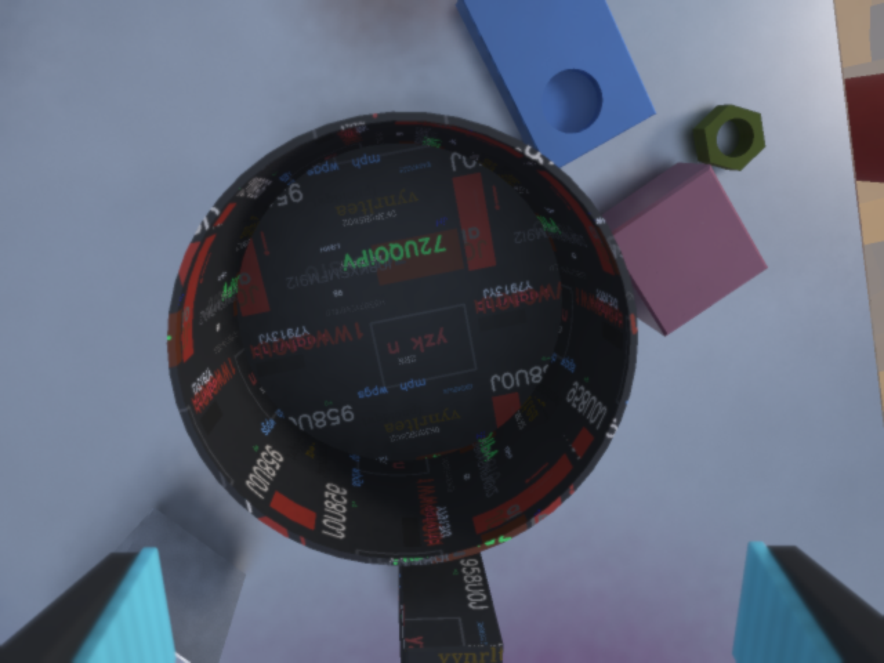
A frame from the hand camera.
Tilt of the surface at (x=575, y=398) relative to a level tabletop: 84°
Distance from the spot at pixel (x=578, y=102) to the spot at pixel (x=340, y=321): 107 mm
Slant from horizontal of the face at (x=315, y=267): 0°
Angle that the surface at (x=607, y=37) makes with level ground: 0°
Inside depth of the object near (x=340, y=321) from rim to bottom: 57 mm
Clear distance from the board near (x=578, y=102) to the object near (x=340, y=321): 6 mm
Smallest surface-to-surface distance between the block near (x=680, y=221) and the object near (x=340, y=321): 6 mm
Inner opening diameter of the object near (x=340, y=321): 124 mm
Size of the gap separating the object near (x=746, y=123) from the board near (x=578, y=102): 19 mm
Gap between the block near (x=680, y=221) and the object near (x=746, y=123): 6 mm
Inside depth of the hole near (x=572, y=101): 6 mm
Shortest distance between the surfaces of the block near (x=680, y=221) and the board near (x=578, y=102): 20 mm
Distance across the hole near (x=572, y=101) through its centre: 20 mm
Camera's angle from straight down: 15°
